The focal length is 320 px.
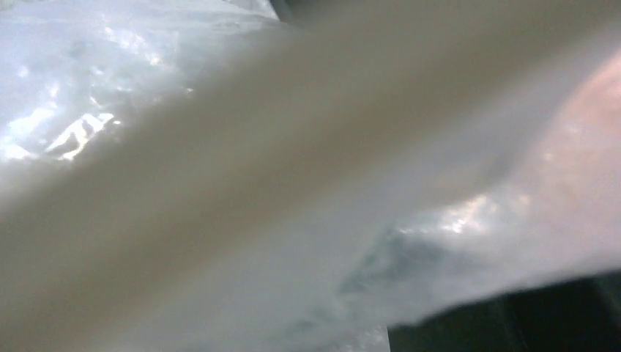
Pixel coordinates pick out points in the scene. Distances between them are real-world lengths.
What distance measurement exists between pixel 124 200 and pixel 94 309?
163 millimetres

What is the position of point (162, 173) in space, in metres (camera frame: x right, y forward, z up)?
(-0.085, 0.175, 0.001)

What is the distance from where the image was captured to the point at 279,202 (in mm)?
168

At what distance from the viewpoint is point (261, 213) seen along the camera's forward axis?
16.7cm

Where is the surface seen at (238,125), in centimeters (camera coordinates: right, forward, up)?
(-4.5, 18.2, 2.8)

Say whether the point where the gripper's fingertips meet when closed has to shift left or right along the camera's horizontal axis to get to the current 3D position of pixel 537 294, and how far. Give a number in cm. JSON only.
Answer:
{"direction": "right", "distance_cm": 2.8}

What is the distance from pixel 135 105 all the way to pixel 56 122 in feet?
0.15

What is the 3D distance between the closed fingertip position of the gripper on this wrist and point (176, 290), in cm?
10.8

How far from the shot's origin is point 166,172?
0.17 metres

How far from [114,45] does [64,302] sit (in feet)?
0.71

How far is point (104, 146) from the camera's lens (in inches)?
7.09

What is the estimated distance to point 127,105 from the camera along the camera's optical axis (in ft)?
0.61

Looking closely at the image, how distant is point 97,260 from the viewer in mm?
160

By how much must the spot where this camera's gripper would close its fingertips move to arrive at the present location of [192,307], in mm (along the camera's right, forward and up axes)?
(-13, -102, -1)

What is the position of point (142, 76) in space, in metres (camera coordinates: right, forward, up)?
(-0.106, 0.193, 0.060)

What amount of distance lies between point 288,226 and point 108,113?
5.00 inches

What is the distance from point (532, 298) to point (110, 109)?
0.711ft

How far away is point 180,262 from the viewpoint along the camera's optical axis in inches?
6.32

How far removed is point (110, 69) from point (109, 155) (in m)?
0.06

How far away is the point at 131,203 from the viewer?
0.559ft

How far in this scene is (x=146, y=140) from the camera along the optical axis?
0.18m
